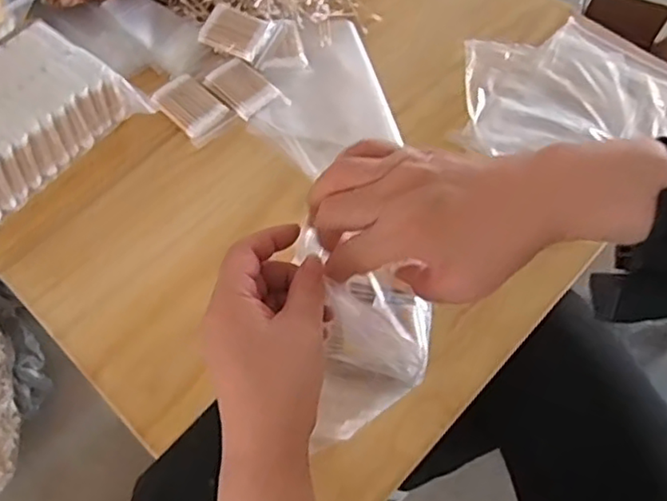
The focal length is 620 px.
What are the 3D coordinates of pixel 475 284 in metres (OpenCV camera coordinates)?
(0.081, 0.020, 0.382)

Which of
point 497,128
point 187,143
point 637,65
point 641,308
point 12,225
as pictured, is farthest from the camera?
point 637,65

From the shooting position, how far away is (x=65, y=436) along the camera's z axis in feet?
3.24

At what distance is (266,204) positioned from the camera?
0.65 meters

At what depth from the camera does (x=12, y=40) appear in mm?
604

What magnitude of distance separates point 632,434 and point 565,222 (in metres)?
0.34

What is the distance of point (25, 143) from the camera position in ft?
1.82

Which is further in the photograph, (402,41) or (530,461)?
(402,41)

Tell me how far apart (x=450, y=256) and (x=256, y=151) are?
1.180ft

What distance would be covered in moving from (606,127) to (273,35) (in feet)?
1.31

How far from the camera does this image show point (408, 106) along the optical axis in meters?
0.74

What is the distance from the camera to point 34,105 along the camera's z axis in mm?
565

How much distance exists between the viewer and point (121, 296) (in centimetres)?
58.0

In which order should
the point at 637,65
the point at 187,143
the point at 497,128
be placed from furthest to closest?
the point at 637,65, the point at 497,128, the point at 187,143

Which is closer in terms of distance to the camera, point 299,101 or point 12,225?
point 12,225

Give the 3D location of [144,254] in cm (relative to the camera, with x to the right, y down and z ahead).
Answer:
(-19.1, 0.4, 60.6)

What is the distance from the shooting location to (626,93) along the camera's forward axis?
2.658 feet

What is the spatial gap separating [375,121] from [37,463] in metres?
0.74

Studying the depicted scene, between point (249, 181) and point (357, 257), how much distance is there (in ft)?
1.01

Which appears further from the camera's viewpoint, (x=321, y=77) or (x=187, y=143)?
(x=321, y=77)

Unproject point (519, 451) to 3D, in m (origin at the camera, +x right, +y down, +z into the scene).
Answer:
(0.178, 0.197, 0.643)

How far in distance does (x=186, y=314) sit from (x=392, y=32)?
462mm

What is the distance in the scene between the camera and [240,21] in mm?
736
